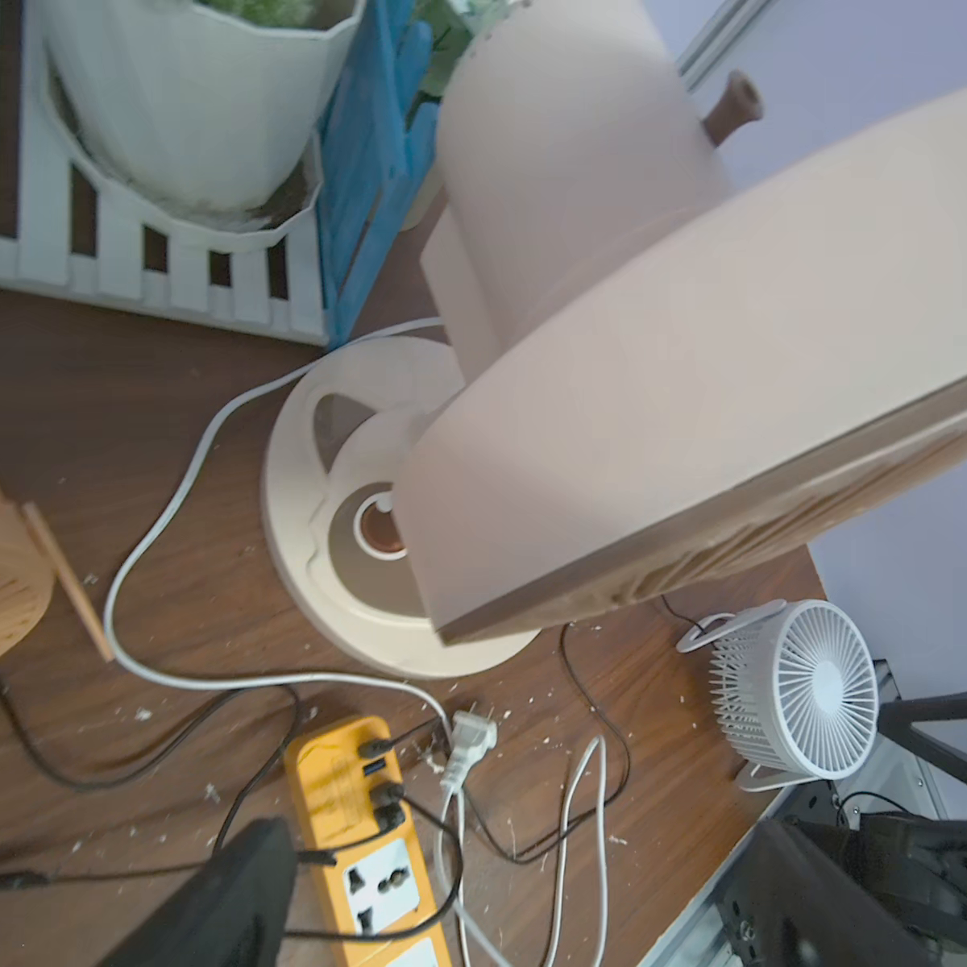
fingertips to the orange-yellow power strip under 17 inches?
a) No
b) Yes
b) Yes

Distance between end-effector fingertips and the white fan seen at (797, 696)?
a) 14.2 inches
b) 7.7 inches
a) 14.2 inches

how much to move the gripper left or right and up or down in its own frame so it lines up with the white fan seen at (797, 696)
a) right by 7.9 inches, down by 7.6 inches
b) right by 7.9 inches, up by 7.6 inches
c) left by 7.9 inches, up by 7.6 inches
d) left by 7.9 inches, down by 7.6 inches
a) right by 7.9 inches, down by 7.6 inches

